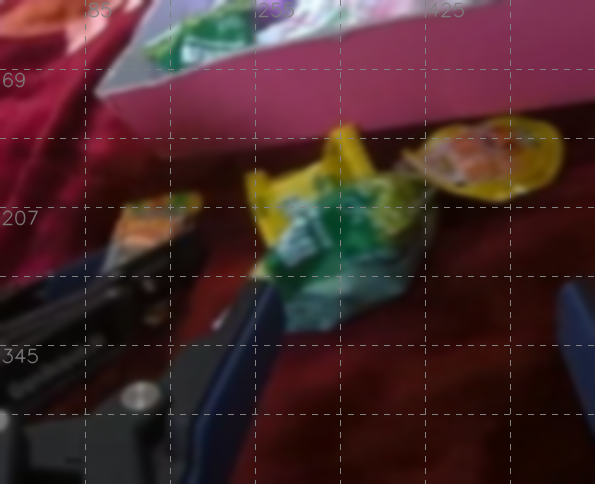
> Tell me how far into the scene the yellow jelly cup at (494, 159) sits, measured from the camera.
15.1 cm.
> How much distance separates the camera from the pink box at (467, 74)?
14.9 cm.
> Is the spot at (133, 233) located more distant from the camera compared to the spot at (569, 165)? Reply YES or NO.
YES.
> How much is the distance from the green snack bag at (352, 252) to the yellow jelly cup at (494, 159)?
5.1 cm.
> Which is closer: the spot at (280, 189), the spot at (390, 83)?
The spot at (390, 83).
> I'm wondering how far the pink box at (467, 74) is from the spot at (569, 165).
4.2 cm.
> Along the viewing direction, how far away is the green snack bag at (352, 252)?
14.3 cm.
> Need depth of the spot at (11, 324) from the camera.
15.9 cm.
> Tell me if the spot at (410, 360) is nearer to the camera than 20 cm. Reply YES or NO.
YES.
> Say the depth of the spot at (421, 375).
13.8 cm.
